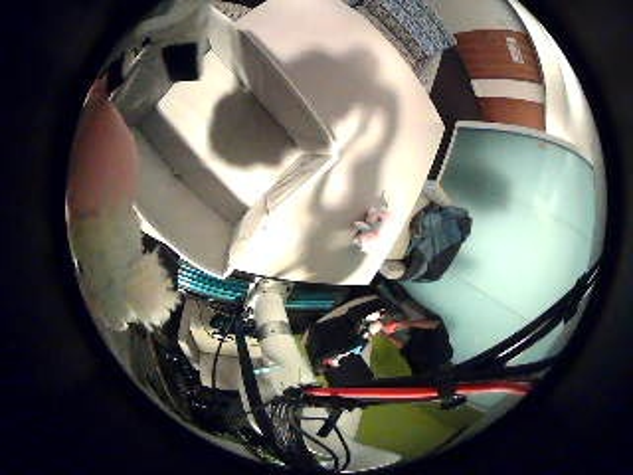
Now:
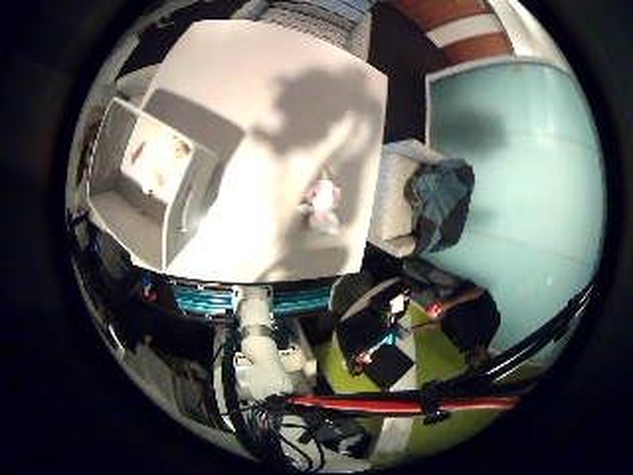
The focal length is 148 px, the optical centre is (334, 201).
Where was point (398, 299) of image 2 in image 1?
[374, 315]
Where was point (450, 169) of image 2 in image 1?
[453, 215]
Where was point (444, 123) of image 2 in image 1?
[458, 172]
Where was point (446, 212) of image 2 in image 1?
[437, 251]
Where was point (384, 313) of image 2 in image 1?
[359, 325]
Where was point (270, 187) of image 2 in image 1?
[338, 197]
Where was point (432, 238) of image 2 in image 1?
[419, 270]
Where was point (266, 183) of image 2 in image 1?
[336, 192]
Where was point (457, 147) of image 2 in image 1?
[463, 197]
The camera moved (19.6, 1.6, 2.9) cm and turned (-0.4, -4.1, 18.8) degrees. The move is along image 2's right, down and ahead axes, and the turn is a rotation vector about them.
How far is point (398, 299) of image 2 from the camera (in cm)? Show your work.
Same point in image 1: (374, 315)
Lens distortion: too large to triangulate
Depth: about 97.5 cm
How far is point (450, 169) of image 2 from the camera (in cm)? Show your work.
Same point in image 1: (453, 215)
Lens distortion: too large to triangulate
Depth: about 102.0 cm
